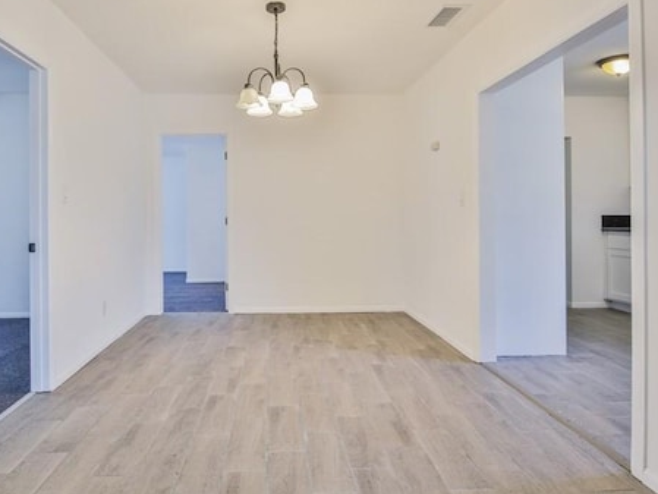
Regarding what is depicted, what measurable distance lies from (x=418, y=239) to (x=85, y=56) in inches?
142

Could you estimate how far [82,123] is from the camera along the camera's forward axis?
325 cm

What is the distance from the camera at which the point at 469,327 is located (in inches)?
148

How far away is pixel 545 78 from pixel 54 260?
3944 mm

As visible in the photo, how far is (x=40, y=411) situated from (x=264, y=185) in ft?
10.7

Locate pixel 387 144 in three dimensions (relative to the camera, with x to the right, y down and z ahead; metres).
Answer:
(0.67, -1.22, 5.34)

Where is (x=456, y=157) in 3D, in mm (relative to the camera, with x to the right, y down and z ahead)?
(1072, -770, 3913)

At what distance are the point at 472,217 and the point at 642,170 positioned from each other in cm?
166

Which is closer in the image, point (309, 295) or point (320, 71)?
point (320, 71)

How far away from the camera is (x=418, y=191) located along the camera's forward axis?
4870 mm

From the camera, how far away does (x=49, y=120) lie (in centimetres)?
272

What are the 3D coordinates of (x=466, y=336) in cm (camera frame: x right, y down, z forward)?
(110, 72, 381)

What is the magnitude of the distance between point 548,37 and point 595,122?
150 inches

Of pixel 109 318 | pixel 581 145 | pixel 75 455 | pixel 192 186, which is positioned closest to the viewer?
pixel 75 455

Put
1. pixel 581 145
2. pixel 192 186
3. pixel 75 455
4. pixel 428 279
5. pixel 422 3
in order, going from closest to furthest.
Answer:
pixel 75 455
pixel 422 3
pixel 428 279
pixel 581 145
pixel 192 186

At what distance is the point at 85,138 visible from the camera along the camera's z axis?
3.31 meters

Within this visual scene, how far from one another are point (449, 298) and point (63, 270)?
125 inches

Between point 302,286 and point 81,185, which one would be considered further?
point 302,286

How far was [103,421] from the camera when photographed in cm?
242

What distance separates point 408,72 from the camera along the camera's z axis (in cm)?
452

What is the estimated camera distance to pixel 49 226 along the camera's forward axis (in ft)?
8.97

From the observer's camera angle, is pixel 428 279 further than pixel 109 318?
Yes

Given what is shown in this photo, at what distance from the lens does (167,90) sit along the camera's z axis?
4788mm
